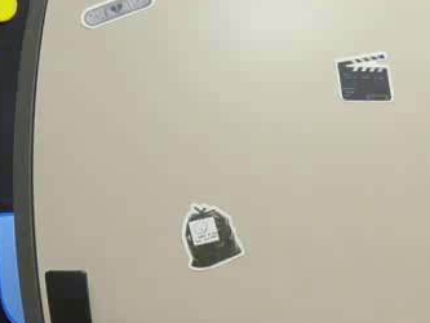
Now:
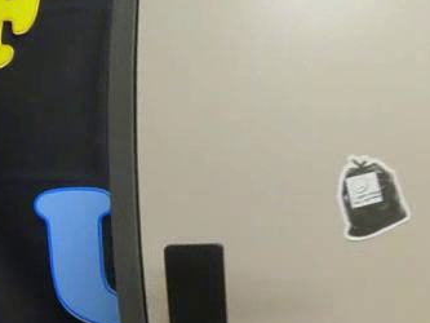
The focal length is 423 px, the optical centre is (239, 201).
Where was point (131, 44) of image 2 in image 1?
[31, 111]
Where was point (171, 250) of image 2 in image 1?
[49, 275]
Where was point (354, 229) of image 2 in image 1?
[196, 262]
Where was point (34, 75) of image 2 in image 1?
out of view
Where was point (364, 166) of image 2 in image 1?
[204, 212]
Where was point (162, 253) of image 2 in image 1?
[44, 278]
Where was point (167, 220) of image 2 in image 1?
[58, 251]
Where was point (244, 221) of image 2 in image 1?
[110, 253]
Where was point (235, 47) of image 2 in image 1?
[108, 113]
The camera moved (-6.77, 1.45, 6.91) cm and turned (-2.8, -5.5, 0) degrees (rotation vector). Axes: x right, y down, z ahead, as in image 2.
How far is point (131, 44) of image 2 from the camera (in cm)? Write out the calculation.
Match in image 1: (31, 111)
Lens distortion: too large to triangulate
Depth: about 23.8 cm
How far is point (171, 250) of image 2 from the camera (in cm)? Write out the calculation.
Match in image 1: (49, 275)
Lens distortion: too large to triangulate
Depth: about 24.0 cm
